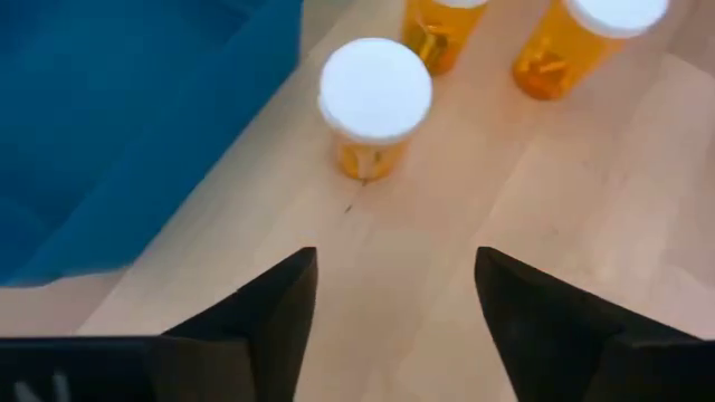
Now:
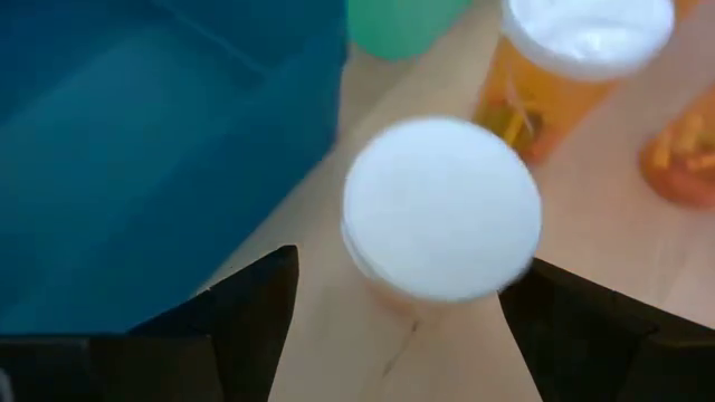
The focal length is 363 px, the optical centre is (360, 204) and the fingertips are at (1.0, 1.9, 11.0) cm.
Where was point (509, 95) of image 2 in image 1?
[419, 21]
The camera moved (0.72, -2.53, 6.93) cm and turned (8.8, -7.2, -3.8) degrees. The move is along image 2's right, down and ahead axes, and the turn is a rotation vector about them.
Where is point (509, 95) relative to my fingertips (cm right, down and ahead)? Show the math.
Match in image 1: (419, 21)
Lens distortion: small
Without the rotation = (419, 21) rotated by (-8.8, 7.2, 3.8) degrees = (472, 88)
Disparity in x = 472 − 509 = -37 px
Pixels from centre = 472 − 360 = 112 px
Depth = (focal length × move right − pixels from centre × move ahead) / disparity = (363 × 0.72 − 112 × 6.93) / (-37) = (261.36 − 776.16) / (-37) = -514.8 / (-37) = 13.9 cm
Right of the camera = (x − centre x) × depth / focal length = (509 − 360) × 13.9 / 363 = 5.7 cm
Down from the camera = (y − centre y) × depth / focal length = (95 − 204) × 13.9 / 363 = -4.2 cm
From the fingertips = (right, down, depth) − fingertips = (5.7, -4.2, 13.9) − (1.0, 1.9, 11.0) = (4.7, -6.1, 2.9) cm
Is that point where the fingertips would close? no
